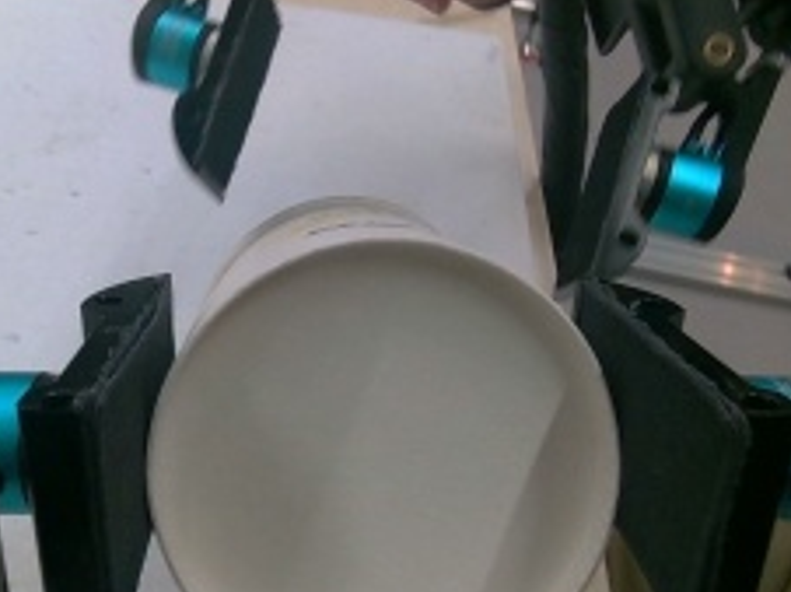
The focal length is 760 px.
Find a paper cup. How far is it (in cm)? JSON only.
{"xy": [383, 450], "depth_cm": 8.5}
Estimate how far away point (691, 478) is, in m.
0.079
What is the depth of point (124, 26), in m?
0.413
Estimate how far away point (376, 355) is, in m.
0.084
